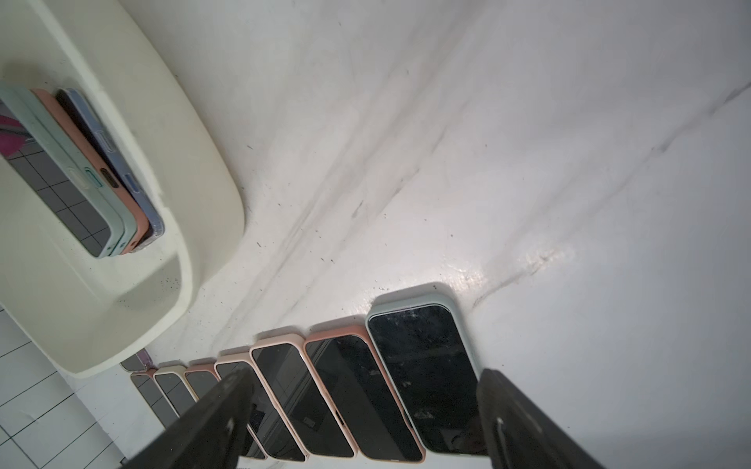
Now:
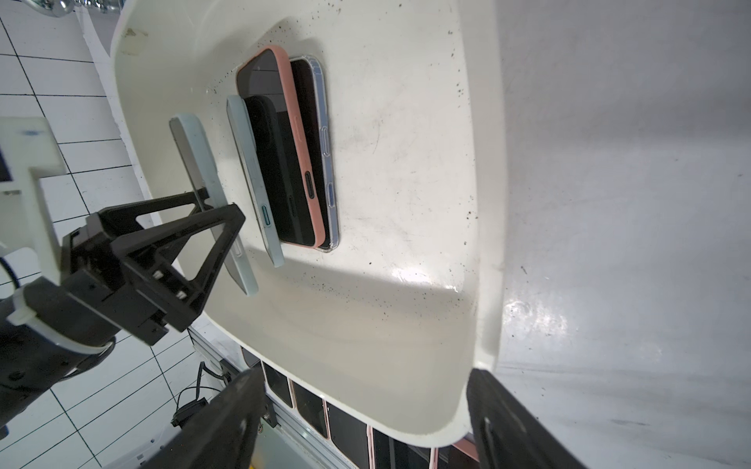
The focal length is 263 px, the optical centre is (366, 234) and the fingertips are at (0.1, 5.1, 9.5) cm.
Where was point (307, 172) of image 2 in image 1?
[103, 169]
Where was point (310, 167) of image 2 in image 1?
[105, 165]
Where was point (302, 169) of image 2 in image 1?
[96, 166]
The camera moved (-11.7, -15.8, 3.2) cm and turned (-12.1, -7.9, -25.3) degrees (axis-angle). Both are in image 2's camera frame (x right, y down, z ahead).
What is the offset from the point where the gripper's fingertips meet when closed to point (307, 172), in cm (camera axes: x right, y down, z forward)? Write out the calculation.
Same point in image 1: (103, 169)
Lens distortion: small
With the camera's turn undone = (103, 169) rotated by (12.1, 7.9, 25.3) degrees = (203, 16)
Shift in y = 16 - 172 = -156 px
Pixels from centre = 16 - 234 = -218 px
Depth = (focal length · move down - pixels from centre · move ahead) / shift = (263 · (-15.8) - (-218) · 3.2) / (-156) = (-4155.4 - (-697.6)) / (-156) = -3457.8 / (-156) = 22.2 cm
Right of the camera ≈ -5.0 cm
Down from the camera ≈ -4.9 cm
Offset = (right, down, depth) - fingertips = (-5.0, -4.9, 22.2) - (0.1, 5.1, 9.5) = (-5.1, -10.0, 12.7) cm
Between the fingers? no
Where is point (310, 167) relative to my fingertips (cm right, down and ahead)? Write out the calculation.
Same point in image 1: (105, 165)
Lens distortion: small
With the camera's turn undone = (105, 165) rotated by (12.1, 7.9, 25.3) degrees = (206, 12)
Shift in y = 12 - 167 = -155 px
Pixels from centre = 12 - 234 = -222 px
Depth = (focal length · move down - pixels from centre · move ahead) / shift = (263 · (-15.8) - (-222) · 3.2) / (-155) = (-4155.4 - (-710.4)) / (-155) = -3445 / (-155) = 22.2 cm
Right of the camera ≈ -4.7 cm
Down from the camera ≈ -5.3 cm
Offset = (right, down, depth) - fingertips = (-4.7, -5.3, 22.2) - (0.1, 5.1, 9.5) = (-4.8, -10.4, 12.7) cm
Between the fingers? no
